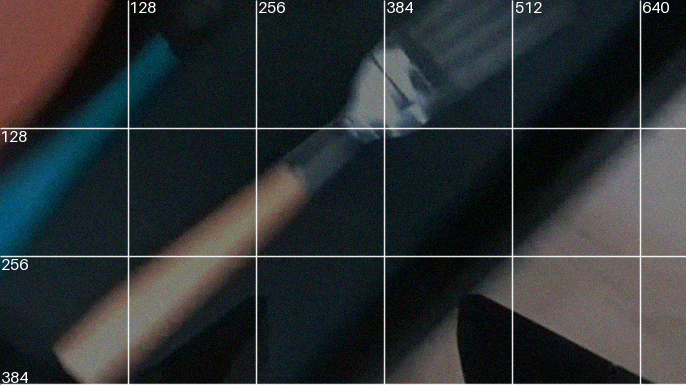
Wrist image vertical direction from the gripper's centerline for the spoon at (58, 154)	up
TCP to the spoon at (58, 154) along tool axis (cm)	8.9
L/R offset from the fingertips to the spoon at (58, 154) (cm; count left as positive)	9.5
